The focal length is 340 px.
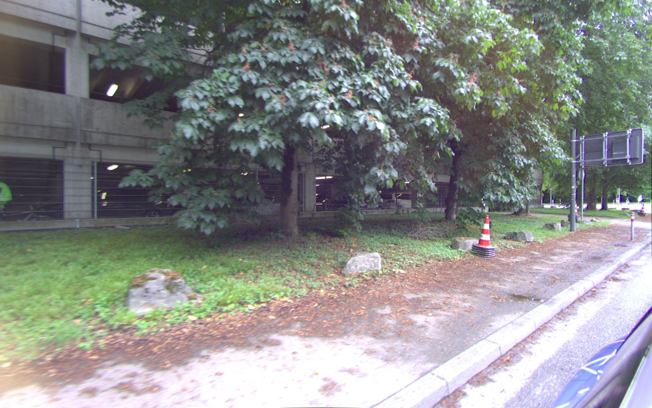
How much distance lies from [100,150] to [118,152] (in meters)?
0.42

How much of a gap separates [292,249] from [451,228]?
22.8 ft

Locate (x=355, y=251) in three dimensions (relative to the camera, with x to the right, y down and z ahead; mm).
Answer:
(744, 1077, 7341)

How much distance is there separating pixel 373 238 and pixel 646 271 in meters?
5.70

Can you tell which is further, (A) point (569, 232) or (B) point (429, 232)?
(A) point (569, 232)

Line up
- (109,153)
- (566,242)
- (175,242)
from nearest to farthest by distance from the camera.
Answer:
(175,242), (109,153), (566,242)

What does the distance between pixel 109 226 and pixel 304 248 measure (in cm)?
600

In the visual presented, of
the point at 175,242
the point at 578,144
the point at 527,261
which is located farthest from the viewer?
the point at 578,144

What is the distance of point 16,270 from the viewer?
453 centimetres

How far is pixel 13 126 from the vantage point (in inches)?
322

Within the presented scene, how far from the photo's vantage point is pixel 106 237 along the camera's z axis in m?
7.13

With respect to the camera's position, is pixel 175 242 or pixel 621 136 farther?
pixel 621 136

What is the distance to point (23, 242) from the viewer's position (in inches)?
249

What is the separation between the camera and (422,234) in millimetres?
10230

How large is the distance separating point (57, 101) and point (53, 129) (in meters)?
0.74

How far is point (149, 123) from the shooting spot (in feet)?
18.6

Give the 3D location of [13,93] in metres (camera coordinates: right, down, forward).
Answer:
(-7.53, -2.50, 8.23)

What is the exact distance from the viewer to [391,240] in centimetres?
887

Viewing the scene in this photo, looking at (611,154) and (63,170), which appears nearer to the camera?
(63,170)

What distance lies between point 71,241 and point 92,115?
428 cm

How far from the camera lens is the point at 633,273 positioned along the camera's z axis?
6.77 m

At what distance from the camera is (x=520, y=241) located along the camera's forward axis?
1006 cm

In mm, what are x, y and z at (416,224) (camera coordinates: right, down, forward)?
(3377, 849, 11956)
